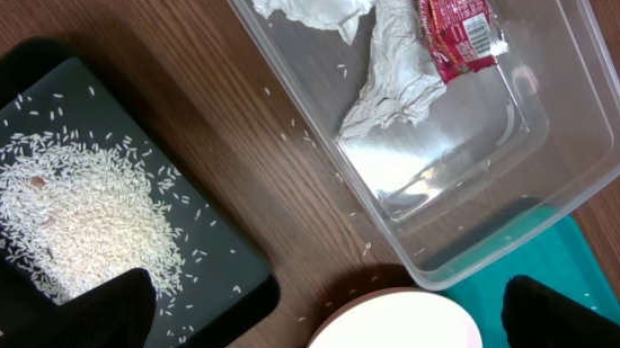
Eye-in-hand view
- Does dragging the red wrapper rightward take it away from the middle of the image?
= yes
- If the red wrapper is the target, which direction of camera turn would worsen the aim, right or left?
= left
